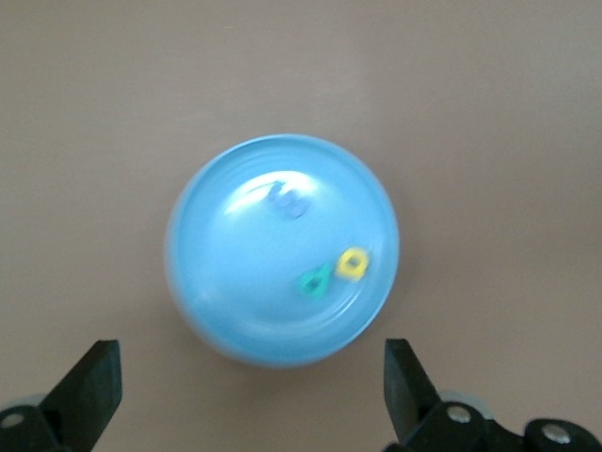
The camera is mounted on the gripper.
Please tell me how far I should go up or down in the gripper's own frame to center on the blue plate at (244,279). It's 1.9 inches down in the gripper's frame.
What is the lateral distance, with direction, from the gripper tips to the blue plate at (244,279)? 1.0 inches to the left, approximately.
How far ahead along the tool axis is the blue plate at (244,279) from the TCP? 9.3 inches along the approach axis.
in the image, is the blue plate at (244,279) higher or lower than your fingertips The blue plate at (244,279) is higher in the image.
